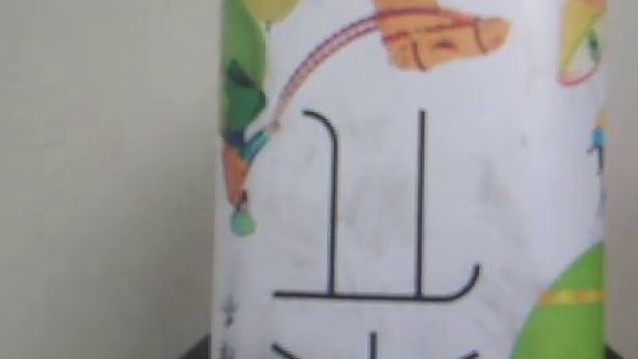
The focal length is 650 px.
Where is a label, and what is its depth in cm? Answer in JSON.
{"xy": [407, 248], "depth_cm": 8.3}
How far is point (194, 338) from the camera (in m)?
0.189
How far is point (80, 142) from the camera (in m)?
0.197
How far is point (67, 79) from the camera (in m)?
0.199
